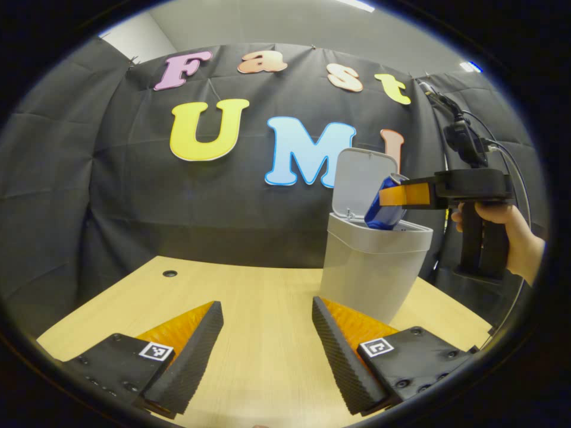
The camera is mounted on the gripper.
Quick one: depth of the surface at x=183, y=282? (Unit: centimetres) Leave out the unit.

56.1

Depth comparison between the surface at x=269, y=107 and the surface at x=239, y=351: which is farther?

surface at x=269, y=107

Measure the straight-line distance from the surface at x=107, y=233 to the surface at x=369, y=327. (Unit: centimetres) Leave out the unit.

109.5

How far away from the viewer does the surface at x=271, y=94 sit? (Unit: centimetres) Leave out the unit.

68.1

Not the pixel distance, the real one: how far is the surface at x=271, y=94 from the surface at x=183, y=282? (Unit: centimetres) Leave out the unit.

93.0

Which of these two is further from the camera: the surface at x=222, y=338, the surface at x=107, y=233?

surface at x=107, y=233

Give me the range from the camera to the surface at x=369, y=327. (Unit: centimetres) Leave out the unit.

9.2

